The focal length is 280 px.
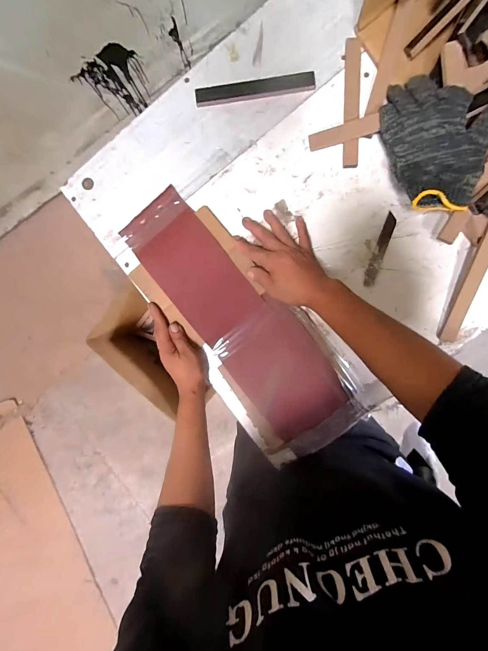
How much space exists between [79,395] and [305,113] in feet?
4.839

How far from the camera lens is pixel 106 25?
0.882 meters

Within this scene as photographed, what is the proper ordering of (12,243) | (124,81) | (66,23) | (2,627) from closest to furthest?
(66,23), (124,81), (12,243), (2,627)

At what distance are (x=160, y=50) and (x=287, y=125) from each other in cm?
93.6

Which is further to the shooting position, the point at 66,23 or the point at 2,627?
the point at 2,627

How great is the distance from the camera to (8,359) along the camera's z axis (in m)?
1.433

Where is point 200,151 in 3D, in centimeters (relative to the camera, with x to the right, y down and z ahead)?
(-6.7, -26.8, 44.3)

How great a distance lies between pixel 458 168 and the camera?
0.353m

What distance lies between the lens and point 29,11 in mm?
788

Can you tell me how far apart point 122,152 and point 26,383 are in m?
1.512

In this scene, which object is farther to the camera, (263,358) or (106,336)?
(106,336)

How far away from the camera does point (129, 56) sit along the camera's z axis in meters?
0.982

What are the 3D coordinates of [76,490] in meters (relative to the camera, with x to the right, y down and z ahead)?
(-0.806, 0.795, 1.352)

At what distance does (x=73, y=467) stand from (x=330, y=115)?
165.0 cm

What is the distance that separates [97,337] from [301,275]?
34.84 inches

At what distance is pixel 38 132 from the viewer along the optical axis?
1.097m

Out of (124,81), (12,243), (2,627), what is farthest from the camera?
(2,627)

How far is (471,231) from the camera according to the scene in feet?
1.304

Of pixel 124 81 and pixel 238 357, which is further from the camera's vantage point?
pixel 124 81

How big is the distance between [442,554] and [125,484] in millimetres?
1473

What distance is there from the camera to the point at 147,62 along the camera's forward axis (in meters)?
1.020

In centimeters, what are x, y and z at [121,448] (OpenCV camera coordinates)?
(-58.8, 59.3, 134.7)

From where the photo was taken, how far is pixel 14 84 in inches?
36.63
